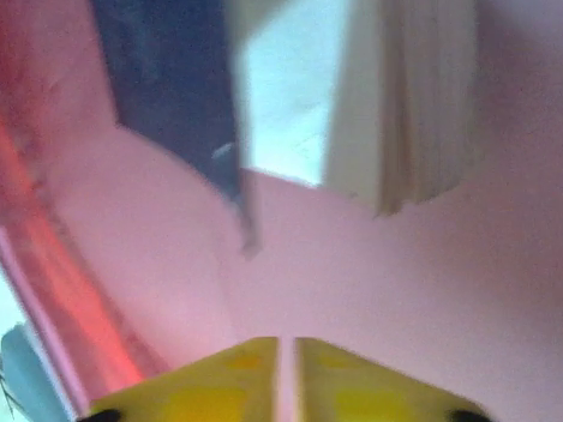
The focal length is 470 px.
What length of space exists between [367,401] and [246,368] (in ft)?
0.07

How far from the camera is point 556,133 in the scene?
102 millimetres

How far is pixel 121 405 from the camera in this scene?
6.8 cm

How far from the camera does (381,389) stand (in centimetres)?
7.3

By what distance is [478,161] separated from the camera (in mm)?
114

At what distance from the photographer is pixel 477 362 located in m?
0.14

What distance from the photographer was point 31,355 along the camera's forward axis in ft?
1.29

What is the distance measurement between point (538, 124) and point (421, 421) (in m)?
0.07

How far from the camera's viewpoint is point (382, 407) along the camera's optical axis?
0.242ft

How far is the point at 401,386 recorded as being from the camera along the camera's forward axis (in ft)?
0.24

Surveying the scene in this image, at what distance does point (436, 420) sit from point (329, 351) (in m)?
0.03

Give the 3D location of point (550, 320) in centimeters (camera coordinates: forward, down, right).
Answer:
(12.0, 2.8, 6.8)

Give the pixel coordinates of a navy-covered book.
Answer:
[157,48]

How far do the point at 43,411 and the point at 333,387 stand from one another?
38.2 cm

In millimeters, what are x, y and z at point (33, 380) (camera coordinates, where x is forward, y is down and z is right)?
(384, 137, -201)
